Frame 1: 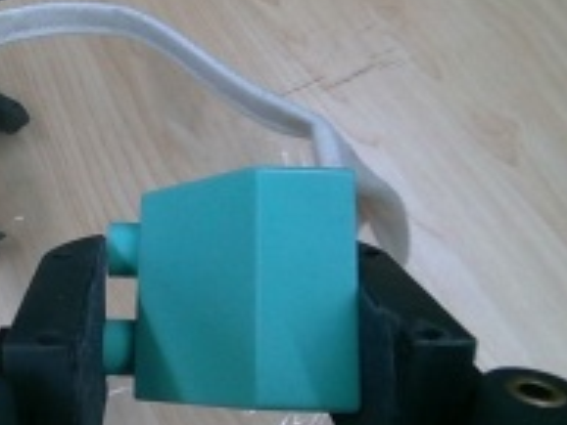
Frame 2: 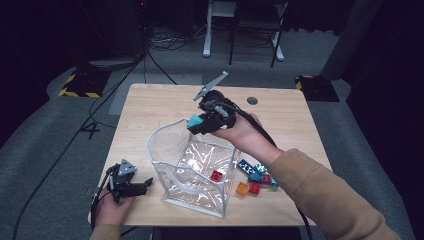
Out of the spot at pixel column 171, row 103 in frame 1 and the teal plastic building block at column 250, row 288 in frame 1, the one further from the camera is the spot at pixel column 171, row 103 in frame 1.
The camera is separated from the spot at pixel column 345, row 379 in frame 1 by 86mm.
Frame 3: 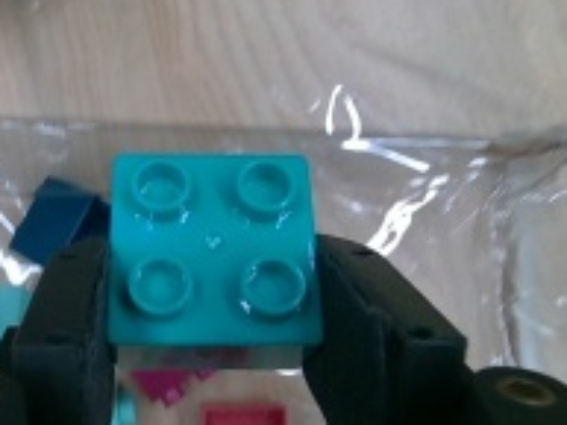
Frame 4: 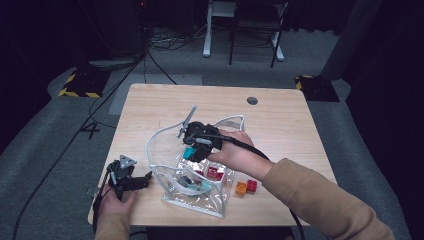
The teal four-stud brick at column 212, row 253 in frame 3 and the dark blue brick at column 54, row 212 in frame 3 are 133mm apart.
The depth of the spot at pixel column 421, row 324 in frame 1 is 79mm.
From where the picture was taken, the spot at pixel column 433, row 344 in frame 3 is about 76mm away.
